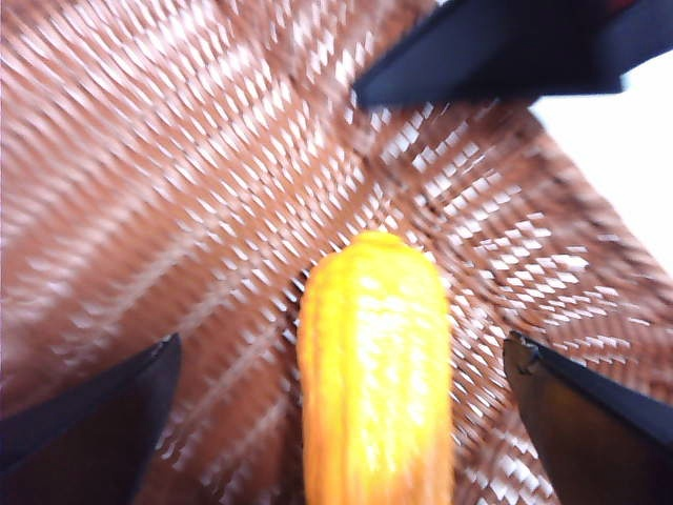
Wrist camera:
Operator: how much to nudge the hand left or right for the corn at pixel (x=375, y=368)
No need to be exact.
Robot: 8 millimeters to the right
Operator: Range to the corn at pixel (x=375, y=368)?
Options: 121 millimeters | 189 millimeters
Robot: 121 millimeters
